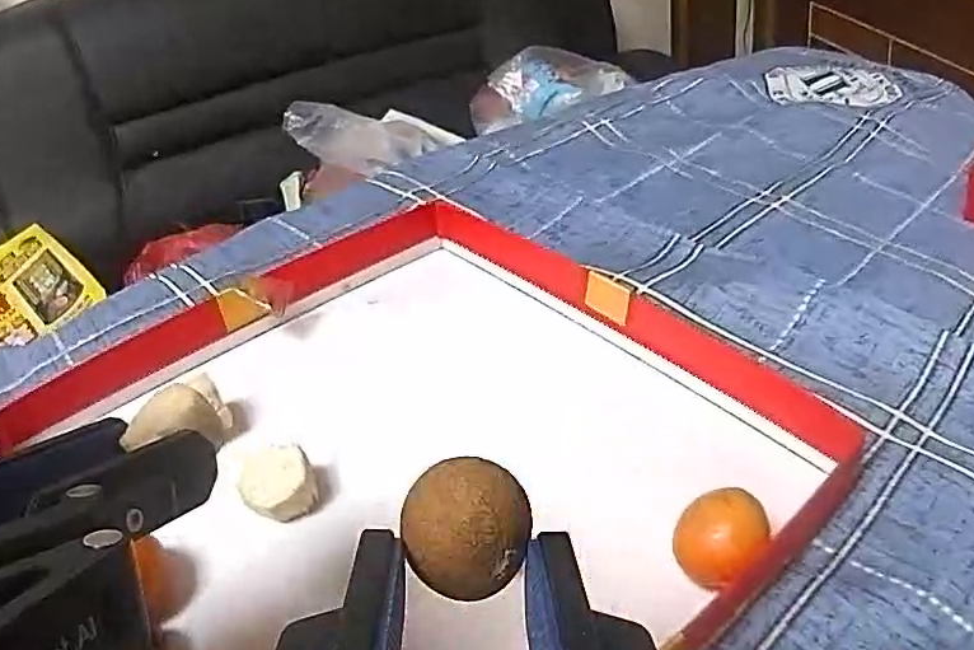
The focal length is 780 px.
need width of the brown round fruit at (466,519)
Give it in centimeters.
roughly 2.0cm

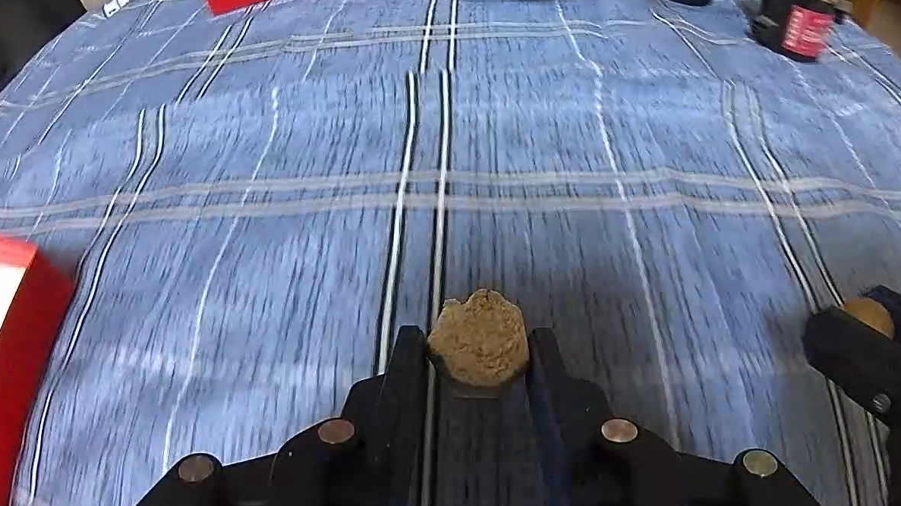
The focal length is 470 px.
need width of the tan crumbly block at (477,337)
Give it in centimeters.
roughly 2.2cm

